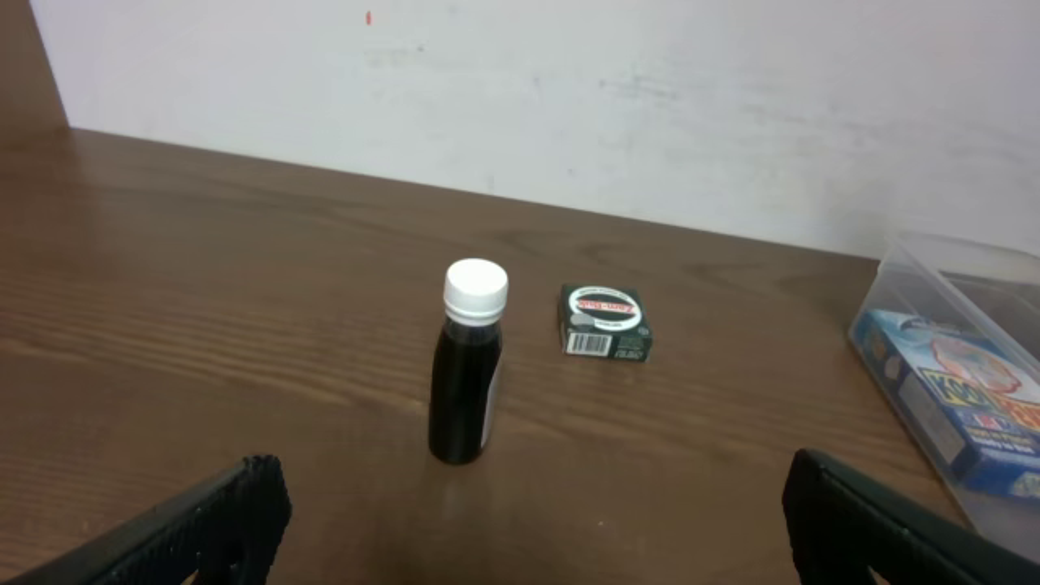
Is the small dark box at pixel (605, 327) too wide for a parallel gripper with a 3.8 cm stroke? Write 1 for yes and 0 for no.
1
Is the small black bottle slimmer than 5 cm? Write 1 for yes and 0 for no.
1
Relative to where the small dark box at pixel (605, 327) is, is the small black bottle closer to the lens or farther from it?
closer
